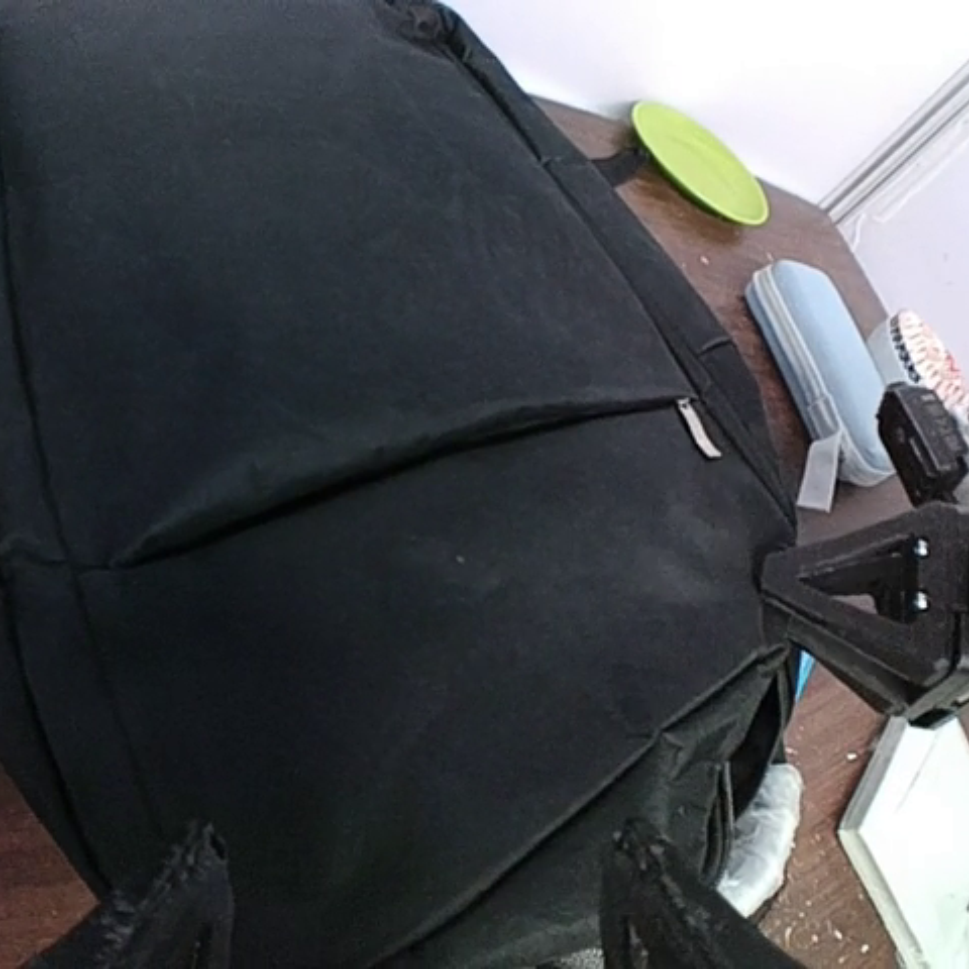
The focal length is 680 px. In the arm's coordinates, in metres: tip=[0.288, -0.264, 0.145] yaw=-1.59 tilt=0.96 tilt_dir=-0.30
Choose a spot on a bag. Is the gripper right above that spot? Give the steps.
Bag: pixel (354, 505)
Going straight down, the gripper lands at: (313, 846)
Gap right in the picture ≈ 0.005 m
Gap up in the picture ≈ 0.089 m
Picture right, in the arm's axes = (cos(yaw), sin(yaw)) = (cos(-1.59), sin(-1.59)) = (-0.019, -1.000)
Picture up, in the arm's axes = (-sin(yaw), cos(yaw)) = (1.000, -0.019)
Move = gap right · picture right + gap up · picture up = 0.005 · (-0.019, -1.000) + 0.089 · (1.000, -0.019) = (0.089, -0.007) m
Goal = tip + move = (0.288, -0.264) + (0.089, -0.007) = (0.377, -0.271) m
Length of the move = √(0.089² + (-0.007)²) = 0.089 m
Lined up (within 0.02 m)? 0.089 ≥ 0.02, so no
